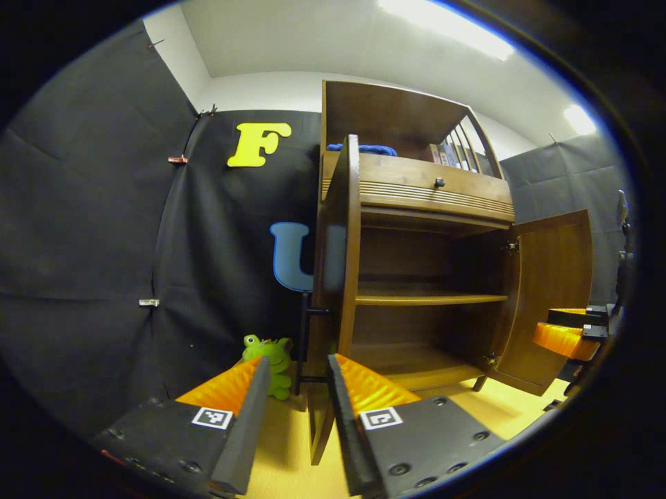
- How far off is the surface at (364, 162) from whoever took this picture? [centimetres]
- 49.9 centimetres
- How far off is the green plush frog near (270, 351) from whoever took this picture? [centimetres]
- 52.9 centimetres
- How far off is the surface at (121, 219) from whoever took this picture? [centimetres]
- 48.4 centimetres
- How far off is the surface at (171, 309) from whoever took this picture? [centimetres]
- 72.7 centimetres
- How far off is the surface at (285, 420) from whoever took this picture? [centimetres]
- 41.5 centimetres
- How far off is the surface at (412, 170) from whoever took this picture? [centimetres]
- 50.3 centimetres
